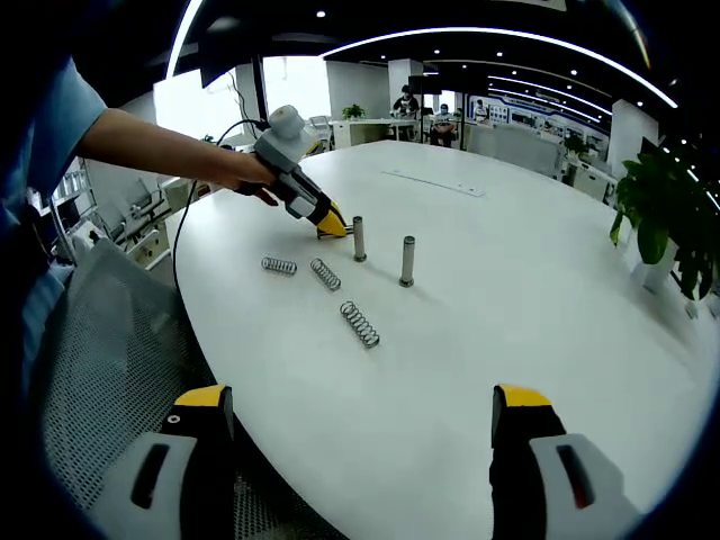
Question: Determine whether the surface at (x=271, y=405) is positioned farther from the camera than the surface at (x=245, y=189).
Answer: no

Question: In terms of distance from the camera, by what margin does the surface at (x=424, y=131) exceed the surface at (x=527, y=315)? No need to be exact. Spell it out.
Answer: one hundred thirty-three inches

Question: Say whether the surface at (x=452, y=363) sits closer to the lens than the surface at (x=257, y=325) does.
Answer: yes

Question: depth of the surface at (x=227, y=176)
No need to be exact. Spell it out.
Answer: ten inches

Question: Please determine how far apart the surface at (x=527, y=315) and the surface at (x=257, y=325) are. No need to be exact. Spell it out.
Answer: eleven inches

